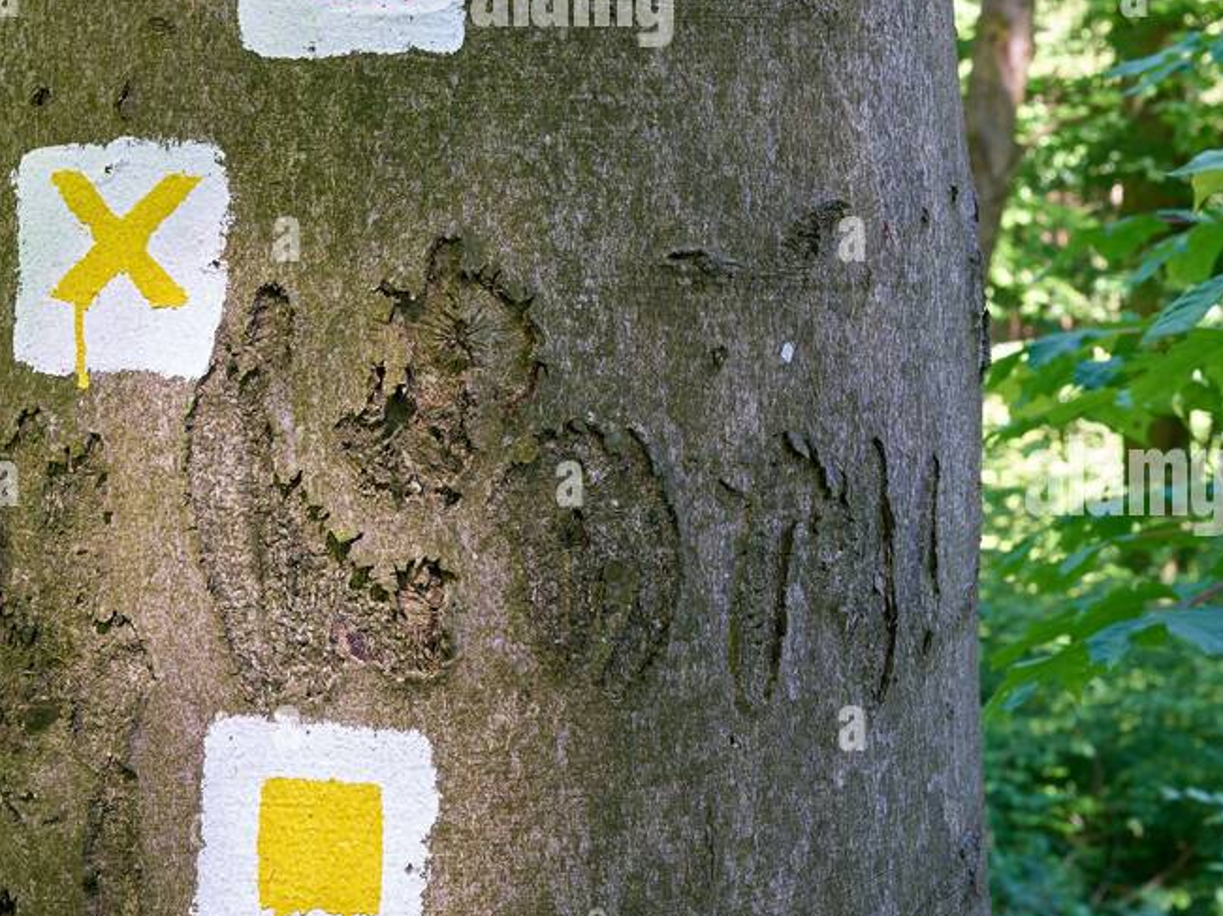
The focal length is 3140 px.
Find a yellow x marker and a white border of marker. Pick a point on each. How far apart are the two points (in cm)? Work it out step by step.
Yellow x marker: at (117, 251), depth ≈ 137.3 cm
White border of marker: at (241, 836), depth ≈ 133.9 cm
Offset in the image plane ≈ 25.5 cm
Depth offset = 137.3 − 133.9 = 3.4 cm
Straight-line distance = √(offset in the image plane² + depth offset²) = √(25.5² + 3.4²) = 25.7 cm
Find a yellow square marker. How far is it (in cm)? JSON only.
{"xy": [318, 849], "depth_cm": 133.0}
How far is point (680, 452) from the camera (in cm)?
135.7
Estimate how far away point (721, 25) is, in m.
1.387
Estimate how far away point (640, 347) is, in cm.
135.3
